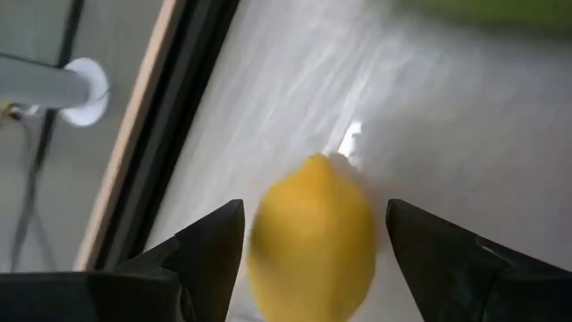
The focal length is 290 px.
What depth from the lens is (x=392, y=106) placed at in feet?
0.426

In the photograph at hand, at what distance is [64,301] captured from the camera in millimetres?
36

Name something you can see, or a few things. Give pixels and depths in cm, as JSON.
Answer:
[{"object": "lemon", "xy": [312, 234], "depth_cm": 9.5}]

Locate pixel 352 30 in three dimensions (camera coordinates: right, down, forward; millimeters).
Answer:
(29, -61, 132)

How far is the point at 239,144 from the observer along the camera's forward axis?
154mm

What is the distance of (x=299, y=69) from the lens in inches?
5.58

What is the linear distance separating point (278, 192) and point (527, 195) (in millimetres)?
101

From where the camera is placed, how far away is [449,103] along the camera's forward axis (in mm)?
123

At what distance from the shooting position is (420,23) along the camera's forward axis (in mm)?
123

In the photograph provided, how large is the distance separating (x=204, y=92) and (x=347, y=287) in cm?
12.0

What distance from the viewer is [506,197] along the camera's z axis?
0.390 feet

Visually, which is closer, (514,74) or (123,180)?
(514,74)

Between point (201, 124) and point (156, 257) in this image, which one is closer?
point (156, 257)

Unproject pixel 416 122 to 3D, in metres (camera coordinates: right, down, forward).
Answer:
(0.056, -0.018, 0.127)

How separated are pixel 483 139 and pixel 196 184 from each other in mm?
143

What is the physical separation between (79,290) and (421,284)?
83mm

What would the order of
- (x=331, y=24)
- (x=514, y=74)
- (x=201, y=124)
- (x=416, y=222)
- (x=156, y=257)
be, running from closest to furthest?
1. (x=156, y=257)
2. (x=416, y=222)
3. (x=514, y=74)
4. (x=331, y=24)
5. (x=201, y=124)

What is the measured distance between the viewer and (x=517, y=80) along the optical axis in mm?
115
